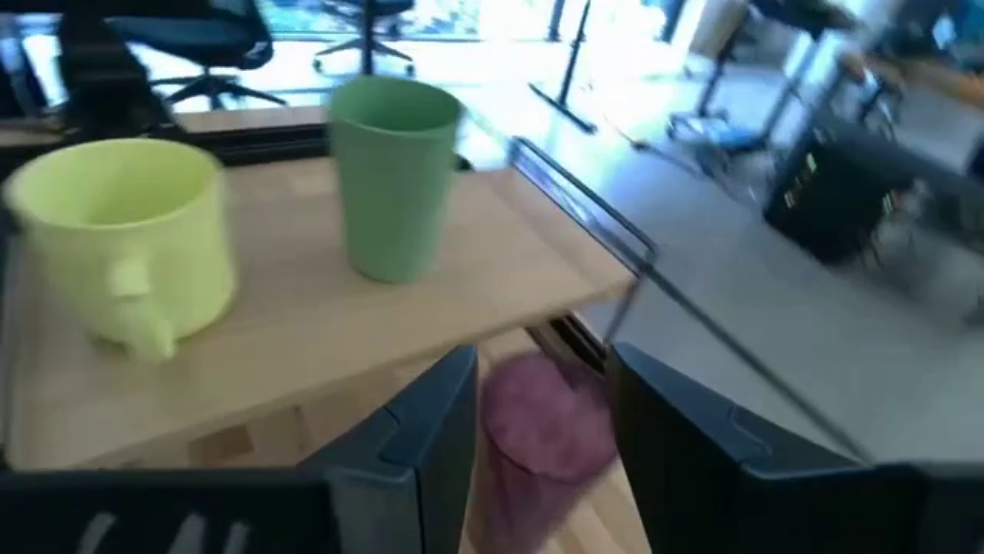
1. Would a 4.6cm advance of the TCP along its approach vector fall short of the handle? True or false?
True
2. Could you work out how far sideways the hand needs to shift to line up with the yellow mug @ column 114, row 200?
Left by 23.2cm
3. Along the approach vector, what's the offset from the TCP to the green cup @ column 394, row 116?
25.8cm
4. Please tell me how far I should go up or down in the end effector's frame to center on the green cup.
Up by 4.1cm
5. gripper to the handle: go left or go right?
Left
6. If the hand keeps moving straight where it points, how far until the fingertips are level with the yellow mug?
18.2cm
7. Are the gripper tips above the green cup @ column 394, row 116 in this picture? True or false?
False
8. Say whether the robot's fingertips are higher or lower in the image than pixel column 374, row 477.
Higher
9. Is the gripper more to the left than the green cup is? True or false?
False
